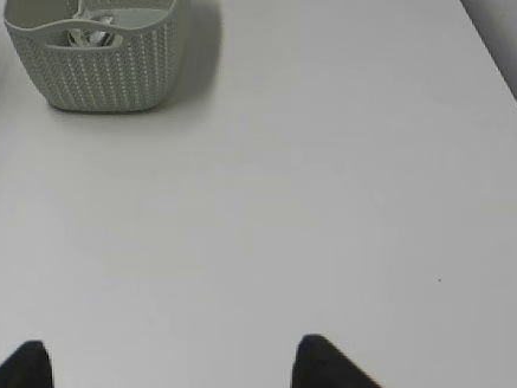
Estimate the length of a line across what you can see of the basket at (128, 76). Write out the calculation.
Actual size: about 13.9 cm
Edges: (19, 56), (182, 56)
Size in the image = 182 - 19 = 163 px
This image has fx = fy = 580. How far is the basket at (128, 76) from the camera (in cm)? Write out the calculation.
Depth = focal length * actual size / size in the image = 580 * 13.9 / 163 = 49.5 cm
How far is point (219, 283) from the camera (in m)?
0.404
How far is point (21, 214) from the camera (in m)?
0.461
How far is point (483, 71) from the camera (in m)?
0.523
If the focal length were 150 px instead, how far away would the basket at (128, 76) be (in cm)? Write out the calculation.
Depth = focal length * actual size / size in the image = 150 * 13.9 / 163 = 12.8 cm
